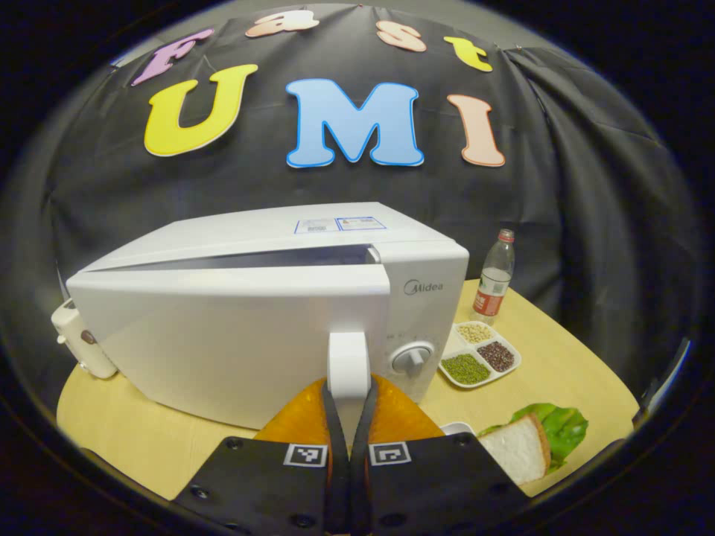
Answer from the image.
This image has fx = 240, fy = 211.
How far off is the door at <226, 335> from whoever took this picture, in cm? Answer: 13.1 centimeters
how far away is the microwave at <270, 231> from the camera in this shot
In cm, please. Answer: 21.8 centimeters
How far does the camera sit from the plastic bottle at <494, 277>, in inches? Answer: 15.5 inches
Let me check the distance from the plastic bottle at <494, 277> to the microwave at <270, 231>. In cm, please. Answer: 38.8 centimeters
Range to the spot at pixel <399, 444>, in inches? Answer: 2.5 inches
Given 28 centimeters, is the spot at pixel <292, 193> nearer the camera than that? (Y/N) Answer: N
